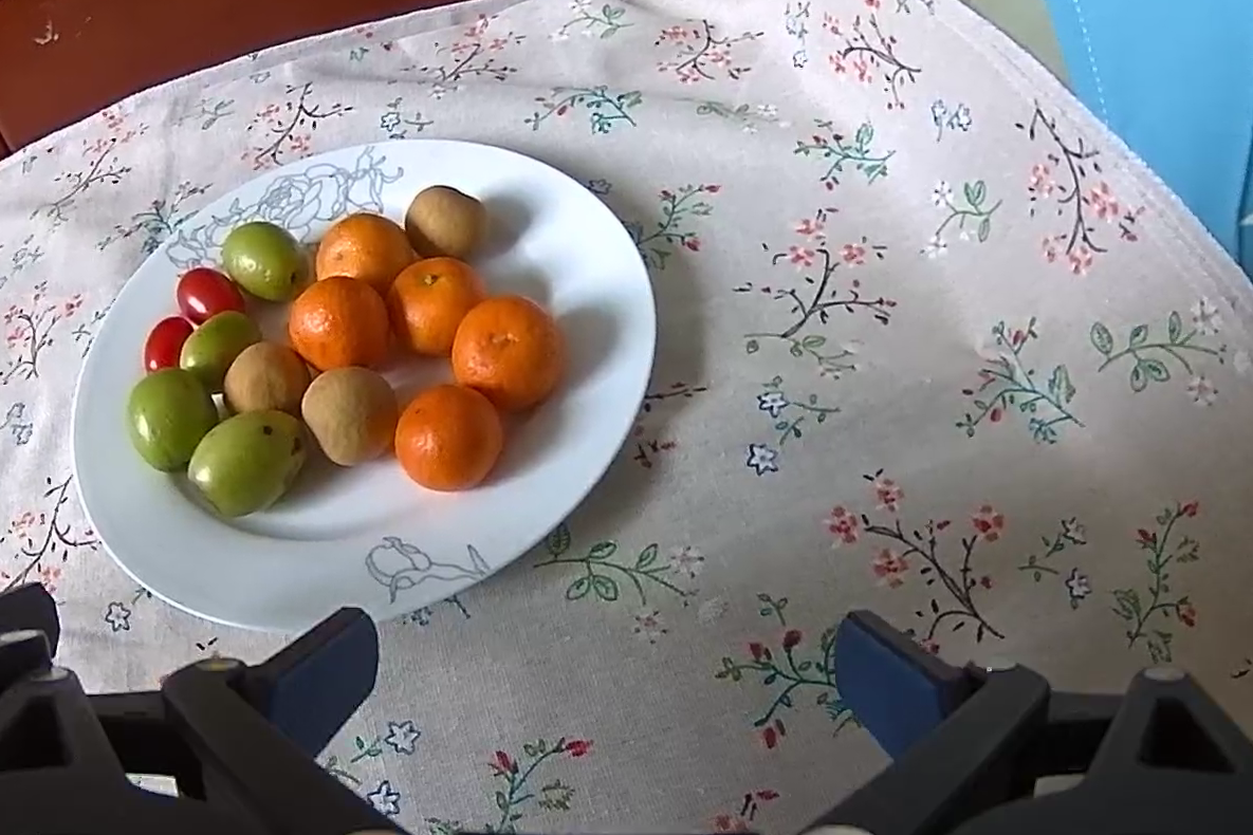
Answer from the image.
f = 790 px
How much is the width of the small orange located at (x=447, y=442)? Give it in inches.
I'd put it at 1.2 inches.

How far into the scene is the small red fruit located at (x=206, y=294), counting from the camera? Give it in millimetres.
The depth is 250 millimetres.

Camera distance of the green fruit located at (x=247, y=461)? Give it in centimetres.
Close to 20.7 centimetres.

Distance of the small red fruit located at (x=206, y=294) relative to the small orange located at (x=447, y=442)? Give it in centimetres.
roughly 11.9 centimetres

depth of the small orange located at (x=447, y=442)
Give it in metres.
Approximately 0.207 metres.

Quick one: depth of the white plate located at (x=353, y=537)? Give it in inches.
8.4 inches or so.

